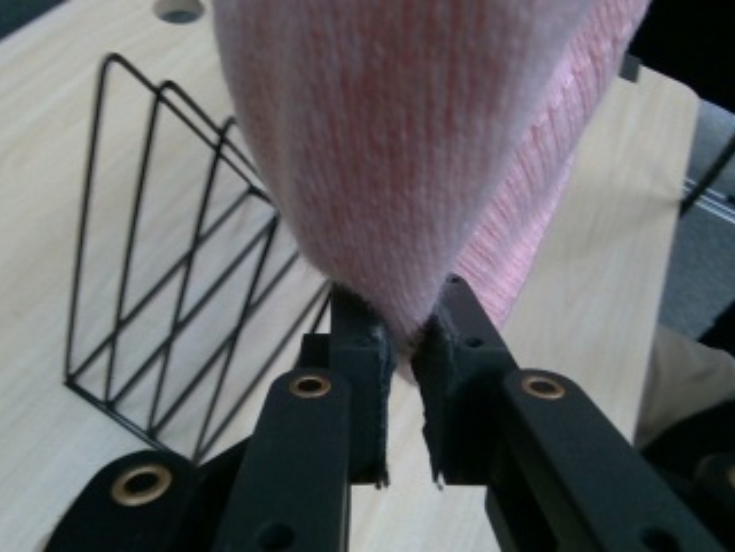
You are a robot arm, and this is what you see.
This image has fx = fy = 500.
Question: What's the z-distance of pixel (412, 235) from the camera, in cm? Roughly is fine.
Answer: ~8 cm

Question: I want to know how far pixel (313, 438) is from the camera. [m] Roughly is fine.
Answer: ~0.06 m

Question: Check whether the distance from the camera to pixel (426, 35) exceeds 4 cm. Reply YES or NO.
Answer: YES

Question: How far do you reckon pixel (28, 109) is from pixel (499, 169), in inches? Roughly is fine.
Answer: ~18 in

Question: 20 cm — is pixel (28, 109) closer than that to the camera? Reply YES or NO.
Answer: NO

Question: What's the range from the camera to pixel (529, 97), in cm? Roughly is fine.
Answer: ~7 cm

